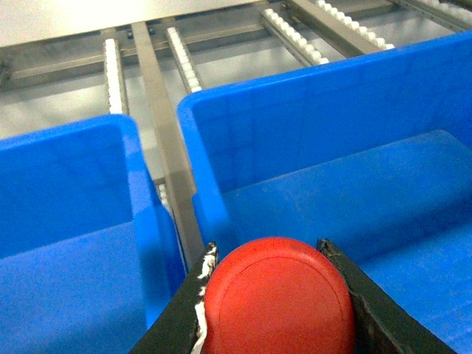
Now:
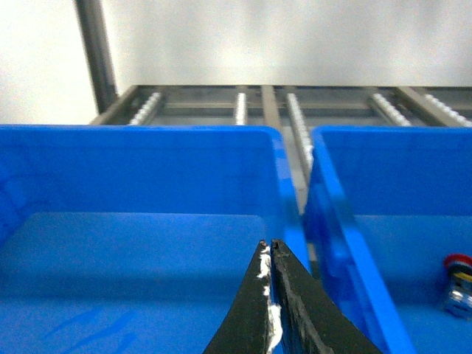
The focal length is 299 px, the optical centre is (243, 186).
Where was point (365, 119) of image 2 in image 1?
[262, 41]
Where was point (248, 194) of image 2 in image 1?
[129, 198]
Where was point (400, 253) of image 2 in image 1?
[318, 214]
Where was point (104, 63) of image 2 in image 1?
out of view
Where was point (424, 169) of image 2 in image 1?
[326, 115]
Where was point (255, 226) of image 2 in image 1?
hidden
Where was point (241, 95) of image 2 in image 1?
[109, 42]
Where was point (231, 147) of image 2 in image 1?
[76, 155]
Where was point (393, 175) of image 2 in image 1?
[294, 130]
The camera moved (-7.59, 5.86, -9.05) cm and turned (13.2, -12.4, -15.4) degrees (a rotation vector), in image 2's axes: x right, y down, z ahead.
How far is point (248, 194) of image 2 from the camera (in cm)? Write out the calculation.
Same point in image 1: (129, 198)
Lens distortion: small
With the camera's turn undone = (129, 198) rotated by (-13.2, 12.4, 15.4) degrees = (188, 244)
Shift in x = 188 − 248 = -60 px
Pixels from centre = 188 − 243 = -55 px
Depth = (focal length × move right − pixels from centre × move ahead) ÷ shift = (299 × (-7.59) − (-55) × (-9.05)) ÷ (-60) = (-2269.41 − 497.75) ÷ (-60) = -2767.16 ÷ (-60) = 46.1 cm
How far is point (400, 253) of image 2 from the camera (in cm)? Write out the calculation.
Same point in image 1: (318, 214)
Lens distortion: small
With the camera's turn undone = (318, 214) rotated by (-13.2, 12.4, 15.4) degrees = (376, 323)
Shift in y = 323 − 253 = 70 px
Pixels from centre = 323 − 186 = 137 px
Depth = (focal length × move down − pixels from centre × move ahead) ÷ shift = (299 × 5.86 − 137 × (-9.05)) ÷ 70 = (1752.14 − (-1239.85)) ÷ 70 = 2991.99 ÷ 70 = 42.7 cm
